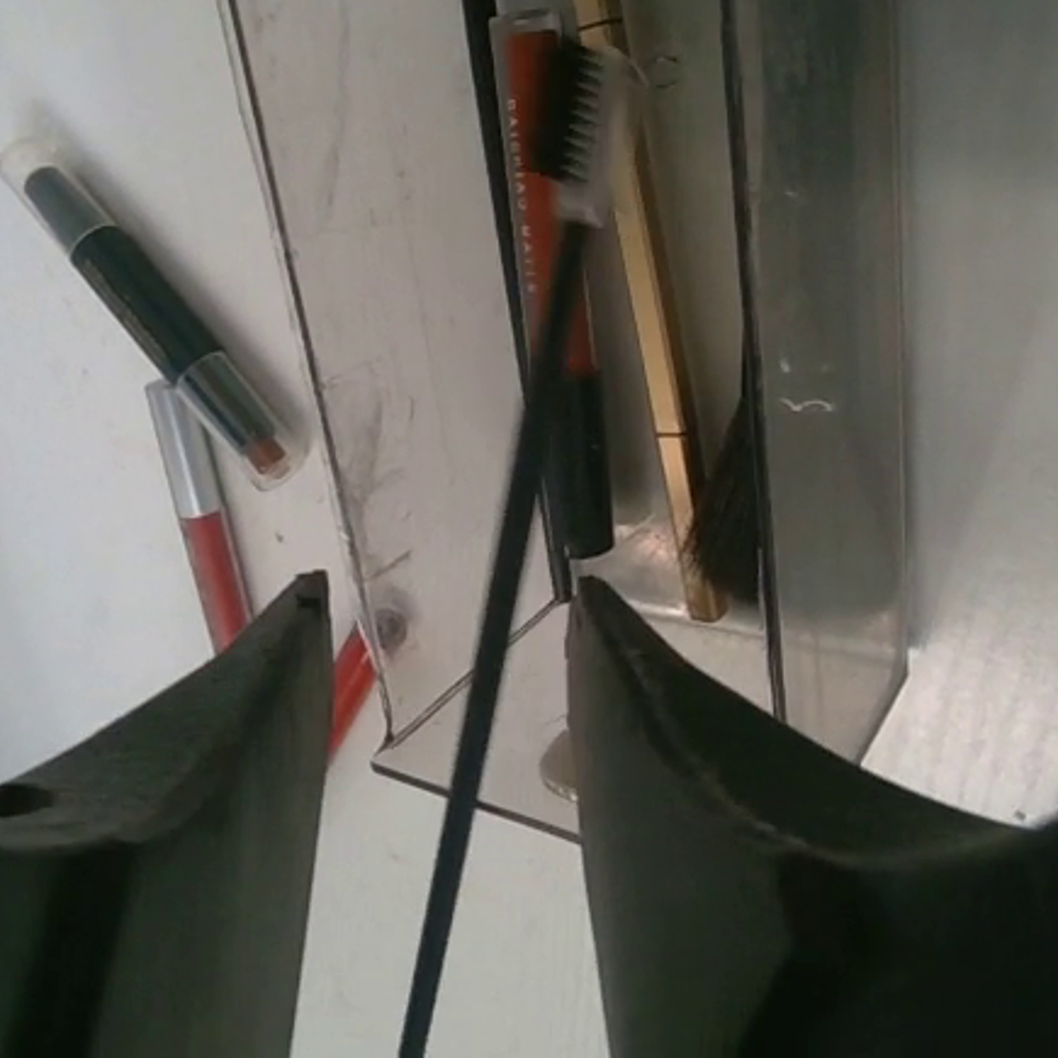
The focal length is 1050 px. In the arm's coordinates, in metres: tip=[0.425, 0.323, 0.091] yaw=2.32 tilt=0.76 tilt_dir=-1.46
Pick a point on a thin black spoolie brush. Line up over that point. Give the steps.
Thin black spoolie brush: pixel (536, 412)
Going straight down, the gripper lands at: (673, 431)
Gap right in the picture ≈ -0.026 m
Gap up in the picture ≈ 0.000 m
Picture right, in the arm's axes = (cos(yaw), sin(yaw)) = (cos(2.32), sin(2.32)) = (-0.681, 0.732)
Picture up, in the arm's axes = (-sin(yaw), cos(yaw)) = (-0.732, -0.681)
Move = gap right × picture right + gap up × picture up = -0.026 × (-0.681, 0.732) + 0.000 × (-0.732, -0.681) = (0.018, -0.019) m
Target = tip + move = (0.425, 0.323) + (0.018, -0.019) = (0.443, 0.304) m
Distance to move = √(0.018² + (-0.019)²) = 0.026 m
Lined up before moving (within 0.02 m)? 0.026 ≥ 0.02, so no
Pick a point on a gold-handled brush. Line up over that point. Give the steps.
Gold-handled brush: pixel (650, 305)
Going straight down, the gripper lands at: (673, 431)
Gap right in the picture ≈ -0.007 m
Gap up in the picture ≈ 0.023 m
Picture right, in the arm's axes = (cos(yaw), sin(yaw)) = (cos(2.32), sin(2.32)) = (-0.681, 0.732)
Picture up, in the arm's axes = (-sin(yaw), cos(yaw)) = (-0.732, -0.681)
Move = gap right × picture right + gap up × picture up = -0.007 × (-0.681, 0.732) + 0.023 × (-0.732, -0.681) = (-0.012, -0.021) m
Target = tip + move = (0.425, 0.323) + (-0.012, -0.021) = (0.413, 0.302) m
Distance to move = √((-0.012)² + (-0.021)²) = 0.024 m
Lined up before moving (within 0.02 m)? 0.024 ≥ 0.02, so no
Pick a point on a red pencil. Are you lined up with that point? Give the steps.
Red pencil: pixel (536, 110)
Going straight down, the gripper lands at: (673, 431)
Gap right in the picture ≈ -0.028 m
Gap up in the picture ≈ 0.056 m
Picture right, in the arm's axes = (cos(yaw), sin(yaw)) = (cos(2.32), sin(2.32)) = (-0.681, 0.732)
Picture up, in the arm's axes = (-sin(yaw), cos(yaw)) = (-0.732, -0.681)
Move = gap right × picture right + gap up × picture up = -0.028 × (-0.681, 0.732) + 0.056 × (-0.732, -0.681) = (-0.022, -0.059) m
Target = tip + move = (0.425, 0.323) + (-0.022, -0.059) = (0.403, 0.264) m
Distance to move = √((-0.022)² + (-0.059)²) = 0.063 m
Lined up (within 0.02 m)? 0.063 ≥ 0.02, so no
